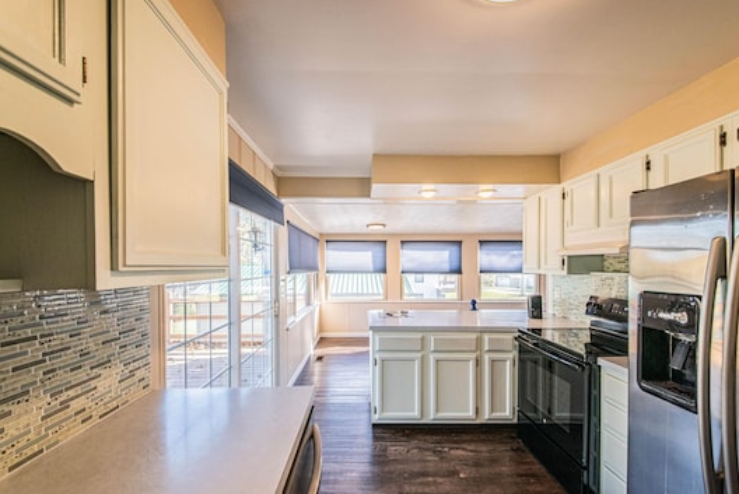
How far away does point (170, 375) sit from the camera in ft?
5.52

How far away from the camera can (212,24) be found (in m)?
1.23

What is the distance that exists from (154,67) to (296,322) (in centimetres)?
384

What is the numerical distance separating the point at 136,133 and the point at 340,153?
2.24 meters

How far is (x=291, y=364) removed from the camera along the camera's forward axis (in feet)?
13.4

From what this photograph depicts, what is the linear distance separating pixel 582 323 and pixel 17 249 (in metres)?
3.45

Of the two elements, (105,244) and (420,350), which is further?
(420,350)

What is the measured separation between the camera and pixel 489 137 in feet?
8.57

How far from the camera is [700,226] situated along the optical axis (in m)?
1.12

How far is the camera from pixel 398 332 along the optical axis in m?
2.93

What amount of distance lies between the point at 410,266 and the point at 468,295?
1252mm

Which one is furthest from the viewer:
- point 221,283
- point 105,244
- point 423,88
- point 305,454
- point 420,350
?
point 420,350

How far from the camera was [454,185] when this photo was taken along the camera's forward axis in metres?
3.04

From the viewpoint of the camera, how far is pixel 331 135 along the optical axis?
252 centimetres

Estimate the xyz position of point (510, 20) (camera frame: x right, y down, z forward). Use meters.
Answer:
(0.52, -0.84, 1.34)

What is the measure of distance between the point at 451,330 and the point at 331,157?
1.78 meters

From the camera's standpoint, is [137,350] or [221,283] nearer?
[137,350]

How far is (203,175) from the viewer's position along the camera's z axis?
1.10 m

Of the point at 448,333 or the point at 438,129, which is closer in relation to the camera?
the point at 438,129

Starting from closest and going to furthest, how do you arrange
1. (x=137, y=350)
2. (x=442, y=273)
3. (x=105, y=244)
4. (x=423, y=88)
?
(x=105, y=244) → (x=137, y=350) → (x=423, y=88) → (x=442, y=273)

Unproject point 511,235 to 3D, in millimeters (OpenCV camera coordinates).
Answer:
(2754, -205, 6864)

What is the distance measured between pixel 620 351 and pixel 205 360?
243cm

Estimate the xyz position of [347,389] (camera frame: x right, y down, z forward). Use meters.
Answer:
(-0.25, 1.63, 3.95)
